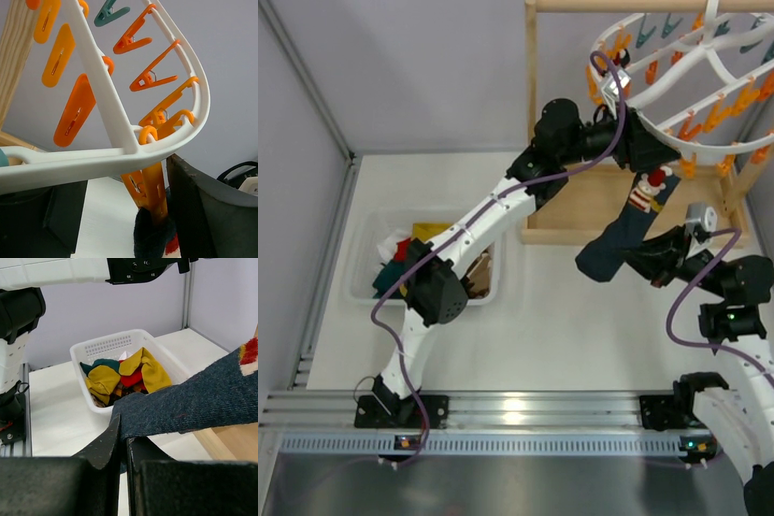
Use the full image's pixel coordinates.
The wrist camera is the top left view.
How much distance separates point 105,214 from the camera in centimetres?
58.4

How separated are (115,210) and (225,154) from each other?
405 mm

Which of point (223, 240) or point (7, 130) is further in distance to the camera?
point (7, 130)

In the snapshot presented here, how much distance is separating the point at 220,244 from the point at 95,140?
60.7cm

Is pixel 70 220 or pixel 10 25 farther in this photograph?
pixel 10 25

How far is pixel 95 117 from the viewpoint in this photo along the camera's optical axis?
0.606 meters

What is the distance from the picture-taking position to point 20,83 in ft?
1.748

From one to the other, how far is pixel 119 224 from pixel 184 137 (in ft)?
1.791

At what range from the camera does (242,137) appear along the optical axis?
0.665m

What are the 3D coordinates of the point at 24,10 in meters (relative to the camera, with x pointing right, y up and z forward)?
(-0.161, 0.183, 0.318)

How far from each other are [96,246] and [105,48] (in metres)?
0.480

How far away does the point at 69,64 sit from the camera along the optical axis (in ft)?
1.669

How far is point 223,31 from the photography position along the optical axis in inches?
18.83

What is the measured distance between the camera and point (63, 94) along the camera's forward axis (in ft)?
1.823

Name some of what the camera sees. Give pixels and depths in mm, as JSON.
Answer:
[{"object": "orange clip", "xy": [149, 188], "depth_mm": 119}]

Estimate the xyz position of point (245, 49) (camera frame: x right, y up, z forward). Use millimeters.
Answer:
(279, 189, 503)

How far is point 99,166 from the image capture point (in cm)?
8.3

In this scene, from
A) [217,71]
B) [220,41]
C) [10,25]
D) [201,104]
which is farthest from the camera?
[217,71]
